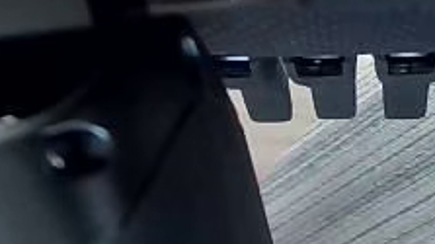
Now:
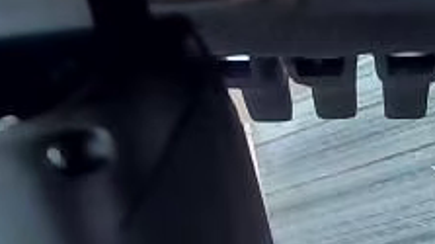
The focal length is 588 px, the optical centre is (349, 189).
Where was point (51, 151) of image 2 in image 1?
on the gripper
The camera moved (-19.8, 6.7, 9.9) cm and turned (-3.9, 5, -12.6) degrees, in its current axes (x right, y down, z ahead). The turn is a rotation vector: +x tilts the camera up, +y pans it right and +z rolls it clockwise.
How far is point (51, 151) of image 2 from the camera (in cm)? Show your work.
Same point in image 1: it moves with the camera, so can't triangulate
Depth by eye ~ 5.0 cm
